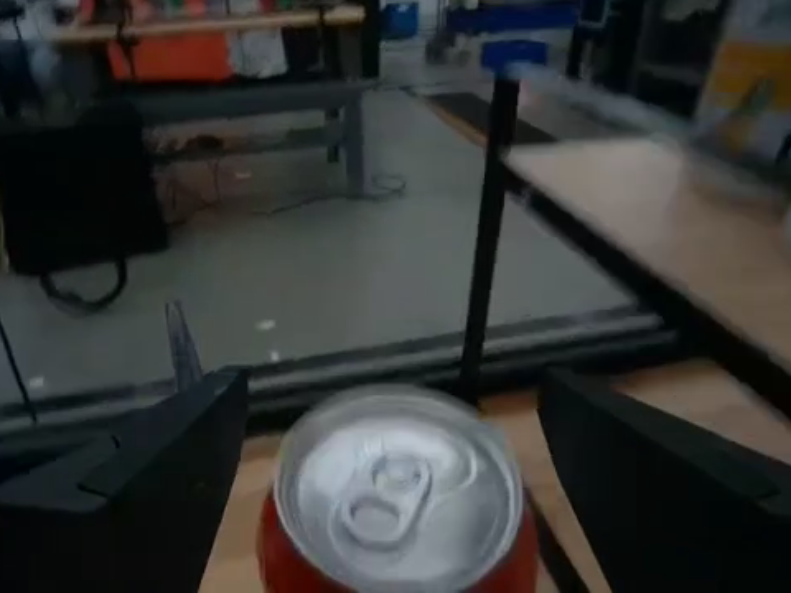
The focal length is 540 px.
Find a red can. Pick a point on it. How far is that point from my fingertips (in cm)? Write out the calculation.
Where the fingertips would meet: pixel (399, 394), depth ≈ 11.0 cm
Red can: pixel (396, 516), depth ≈ 10.9 cm
Forward = object depth − fingertip depth = 10.9 − 11.0 = -0.1 cm
Right of the fingertips ≈ -0.1 cm
Down from the fingertips ≈ 2.5 cm
Total distance = √(forward² + right² + down²) = √((-0.1)² + (-0.1)² + 2.5²) = 2.5 cm
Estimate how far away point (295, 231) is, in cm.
233.0
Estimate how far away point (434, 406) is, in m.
0.132
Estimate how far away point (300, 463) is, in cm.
12.2
